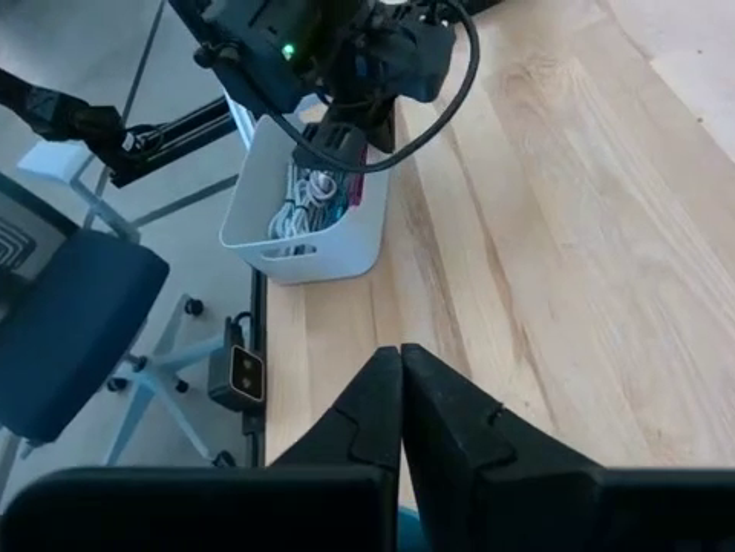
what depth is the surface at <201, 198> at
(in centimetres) Estimated at 221.2 centimetres.
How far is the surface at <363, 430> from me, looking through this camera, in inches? That's 2.6 inches.
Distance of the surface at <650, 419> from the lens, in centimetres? Approximately 31.7 centimetres.
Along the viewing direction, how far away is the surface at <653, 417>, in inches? The depth is 12.5 inches.
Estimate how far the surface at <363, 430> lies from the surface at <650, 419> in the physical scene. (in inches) Somewhere around 12.5 inches.
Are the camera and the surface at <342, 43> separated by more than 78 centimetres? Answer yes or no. No.
